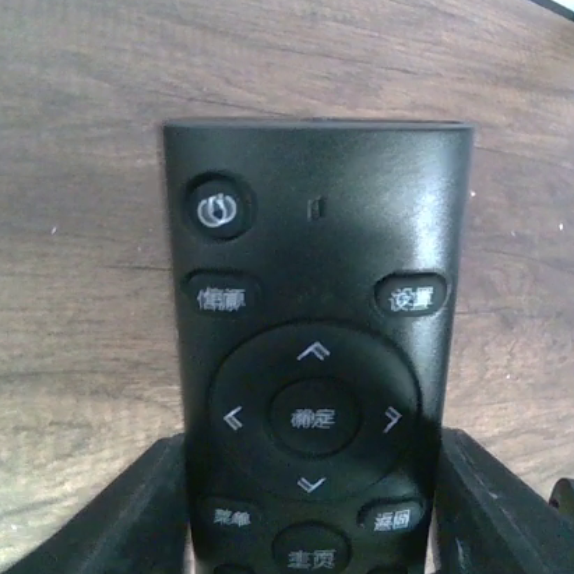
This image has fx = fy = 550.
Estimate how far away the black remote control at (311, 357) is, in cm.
8.0
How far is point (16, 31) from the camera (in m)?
0.234
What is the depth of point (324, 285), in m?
0.075
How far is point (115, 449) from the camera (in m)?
0.222
